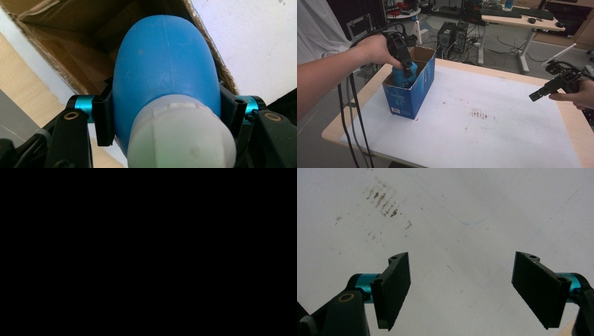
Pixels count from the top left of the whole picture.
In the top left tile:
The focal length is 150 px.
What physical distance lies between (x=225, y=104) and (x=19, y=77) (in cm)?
34.1

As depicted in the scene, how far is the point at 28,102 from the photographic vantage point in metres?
0.290

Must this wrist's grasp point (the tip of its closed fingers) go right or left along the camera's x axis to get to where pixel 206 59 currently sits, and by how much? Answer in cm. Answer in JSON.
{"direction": "right", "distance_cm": 2.2}

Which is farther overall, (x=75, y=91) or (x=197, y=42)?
(x=75, y=91)

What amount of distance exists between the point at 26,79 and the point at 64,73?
0.796 ft

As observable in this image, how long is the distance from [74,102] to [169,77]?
5.1cm

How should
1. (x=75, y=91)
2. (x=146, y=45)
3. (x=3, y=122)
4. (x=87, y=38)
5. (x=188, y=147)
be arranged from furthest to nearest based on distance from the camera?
1. (x=3, y=122)
2. (x=87, y=38)
3. (x=75, y=91)
4. (x=146, y=45)
5. (x=188, y=147)

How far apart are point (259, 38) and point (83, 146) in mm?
324

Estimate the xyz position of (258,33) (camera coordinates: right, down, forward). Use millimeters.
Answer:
(193, -90, 266)

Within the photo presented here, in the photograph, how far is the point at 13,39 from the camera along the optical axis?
25.4 cm

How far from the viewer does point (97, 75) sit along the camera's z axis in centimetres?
15.0

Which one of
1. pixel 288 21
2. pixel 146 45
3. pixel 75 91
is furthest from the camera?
pixel 288 21

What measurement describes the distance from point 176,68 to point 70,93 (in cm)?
26.1

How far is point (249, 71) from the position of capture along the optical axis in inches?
11.11

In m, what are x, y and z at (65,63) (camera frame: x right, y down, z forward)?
(-0.061, -0.015, 0.111)

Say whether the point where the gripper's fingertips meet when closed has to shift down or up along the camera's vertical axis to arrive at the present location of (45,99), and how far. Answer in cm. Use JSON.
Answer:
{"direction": "down", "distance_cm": 2.3}

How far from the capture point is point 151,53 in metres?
0.079

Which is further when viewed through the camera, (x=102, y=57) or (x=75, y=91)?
(x=102, y=57)

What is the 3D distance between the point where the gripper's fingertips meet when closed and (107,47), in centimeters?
17.8

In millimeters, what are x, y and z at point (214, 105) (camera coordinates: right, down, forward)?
(35, 11, 81)

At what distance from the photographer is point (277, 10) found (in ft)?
0.848

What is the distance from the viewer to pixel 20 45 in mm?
257

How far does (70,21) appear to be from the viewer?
0.140 meters

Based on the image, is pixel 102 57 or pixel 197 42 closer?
pixel 197 42

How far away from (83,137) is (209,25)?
0.879 ft

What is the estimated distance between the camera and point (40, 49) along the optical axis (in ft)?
0.317

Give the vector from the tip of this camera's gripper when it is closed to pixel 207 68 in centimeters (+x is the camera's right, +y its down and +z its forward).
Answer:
(2.2, -1.6, -3.1)
